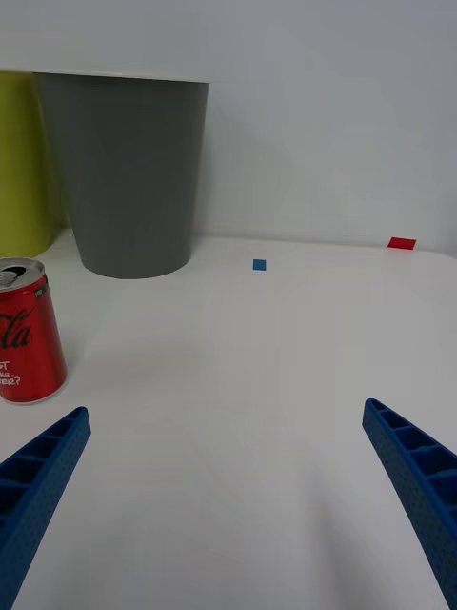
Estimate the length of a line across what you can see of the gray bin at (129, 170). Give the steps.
Actual size ≈ 23.0 cm
Opposite edges: (108, 276), (122, 78)
Size in the image = √((122 - 108)² + (276 - 78)²) = 198 px
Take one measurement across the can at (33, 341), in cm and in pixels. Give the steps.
Actual size ≈ 10.9 cm
Opposite edges: (33, 260), (33, 401)
Size in the image = 401 - 260 = 141 px
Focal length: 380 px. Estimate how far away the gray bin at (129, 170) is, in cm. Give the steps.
Distance = focal length × actual size / size in the image = 380 × 23.0 / 198 = 44.1 cm
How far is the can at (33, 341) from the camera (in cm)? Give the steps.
Distance = focal length × actual size / size in the image = 380 × 10.9 / 141 = 29.4 cm
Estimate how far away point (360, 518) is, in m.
0.228
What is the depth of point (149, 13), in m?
0.480
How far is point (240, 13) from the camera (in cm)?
47.6
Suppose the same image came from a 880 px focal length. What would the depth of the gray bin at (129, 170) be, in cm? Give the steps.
Distance = focal length × actual size / size in the image = 880 × 23.0 / 198 = 102.2 cm
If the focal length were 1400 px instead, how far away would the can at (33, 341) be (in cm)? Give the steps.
Distance = focal length × actual size / size in the image = 1400 × 10.9 / 141 = 108.2 cm
